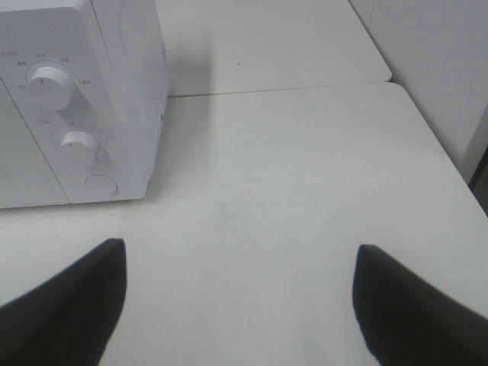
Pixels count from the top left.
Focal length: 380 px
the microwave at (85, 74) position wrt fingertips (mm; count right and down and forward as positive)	(-141, -28, 263)
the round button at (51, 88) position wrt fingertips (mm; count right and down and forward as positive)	(-167, -17, 249)
